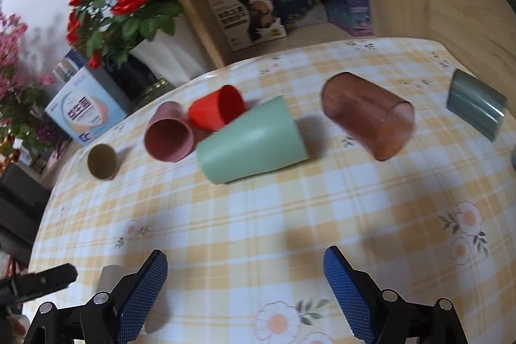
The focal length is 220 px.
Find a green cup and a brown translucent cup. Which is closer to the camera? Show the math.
Green cup: at (263, 141), depth ~ 19.6 cm
Brown translucent cup: at (376, 117), depth ~ 16.0 cm
Comparison: 16.0 < 19.6
Answer: brown translucent cup
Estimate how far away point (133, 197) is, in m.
0.314
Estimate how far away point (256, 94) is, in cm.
33.8
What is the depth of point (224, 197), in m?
0.247
